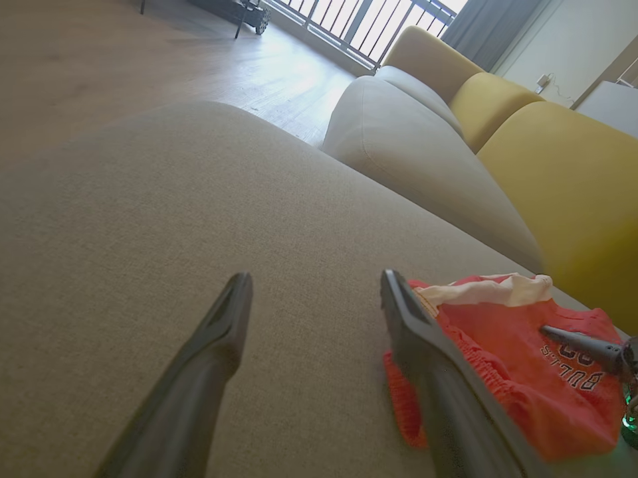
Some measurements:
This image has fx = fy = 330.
**is the garment at (521, 372) behind the point at (327, 54) depth-wise**
No

**How far does the point at (445, 385) lie from the point of view of this shot?**
66 millimeters.

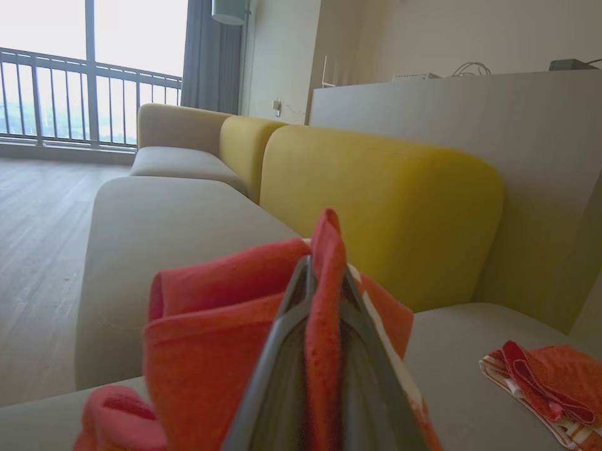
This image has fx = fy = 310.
**is the point at (31, 177) behind the yellow backrest at (382, 213) depth-wise**
Yes

**How far does the point at (249, 66) lie from the point of view of this shot?**
3119 millimeters.

